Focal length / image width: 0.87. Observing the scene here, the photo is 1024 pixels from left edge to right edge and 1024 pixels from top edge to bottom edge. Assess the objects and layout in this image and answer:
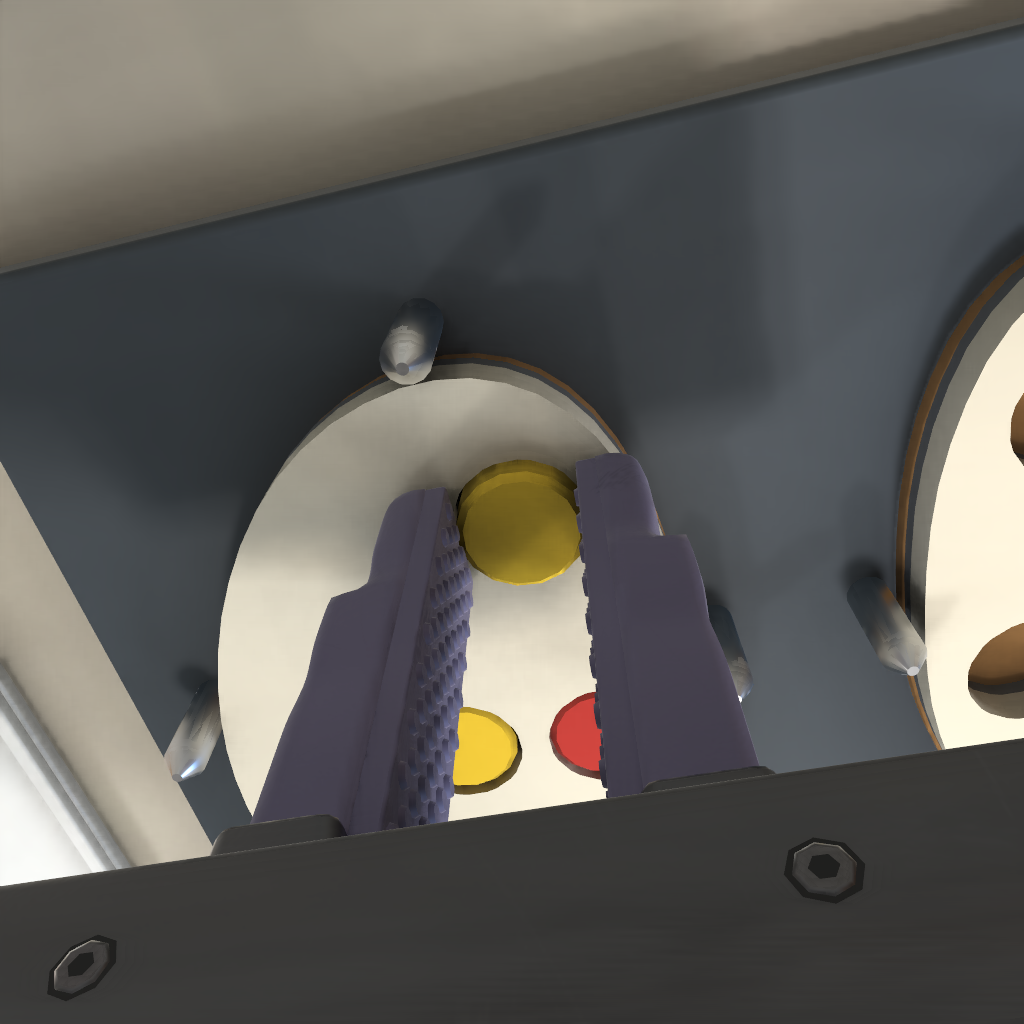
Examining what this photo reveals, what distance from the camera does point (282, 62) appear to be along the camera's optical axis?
0.146 m

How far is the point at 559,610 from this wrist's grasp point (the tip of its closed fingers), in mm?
20

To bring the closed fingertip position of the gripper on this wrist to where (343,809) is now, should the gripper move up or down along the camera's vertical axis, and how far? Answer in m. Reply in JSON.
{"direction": "down", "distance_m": 0.027}

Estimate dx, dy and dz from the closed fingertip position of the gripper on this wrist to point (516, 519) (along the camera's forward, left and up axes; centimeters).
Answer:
(-0.5, 0.1, 0.1)

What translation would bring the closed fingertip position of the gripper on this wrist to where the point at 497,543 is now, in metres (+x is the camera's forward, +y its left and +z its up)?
(-0.003, 0.004, -0.003)

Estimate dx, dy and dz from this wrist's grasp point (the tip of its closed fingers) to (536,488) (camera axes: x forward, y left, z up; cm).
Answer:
(-0.8, -0.2, 0.6)

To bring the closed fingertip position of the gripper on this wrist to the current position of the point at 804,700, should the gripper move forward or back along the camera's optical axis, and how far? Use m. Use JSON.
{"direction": "forward", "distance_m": 0.037}

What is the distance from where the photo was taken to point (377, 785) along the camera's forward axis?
0.090 metres

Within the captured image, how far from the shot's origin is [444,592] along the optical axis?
0.129 meters

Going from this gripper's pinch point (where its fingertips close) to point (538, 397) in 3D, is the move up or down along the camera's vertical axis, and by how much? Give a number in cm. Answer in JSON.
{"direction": "up", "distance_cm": 2.0}

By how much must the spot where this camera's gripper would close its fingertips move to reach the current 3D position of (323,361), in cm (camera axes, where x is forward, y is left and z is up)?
(0.3, 3.4, 2.8)

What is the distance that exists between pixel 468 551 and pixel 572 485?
0.068 ft

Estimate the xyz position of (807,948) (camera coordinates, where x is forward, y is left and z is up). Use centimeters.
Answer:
(5.2, -1.7, -2.5)

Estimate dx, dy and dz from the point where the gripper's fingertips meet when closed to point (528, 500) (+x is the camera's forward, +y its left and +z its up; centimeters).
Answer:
(-0.7, -0.1, 0.4)

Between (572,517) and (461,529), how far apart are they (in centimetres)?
1.8

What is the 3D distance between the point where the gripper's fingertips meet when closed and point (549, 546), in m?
0.007

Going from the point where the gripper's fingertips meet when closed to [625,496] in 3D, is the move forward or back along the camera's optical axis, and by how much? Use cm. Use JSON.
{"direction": "back", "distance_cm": 2.2}

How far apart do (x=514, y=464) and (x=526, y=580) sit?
20 millimetres

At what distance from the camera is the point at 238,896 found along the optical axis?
0.211 feet

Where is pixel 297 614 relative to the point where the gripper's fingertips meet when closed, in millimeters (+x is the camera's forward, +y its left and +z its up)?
(11, 41, -17)
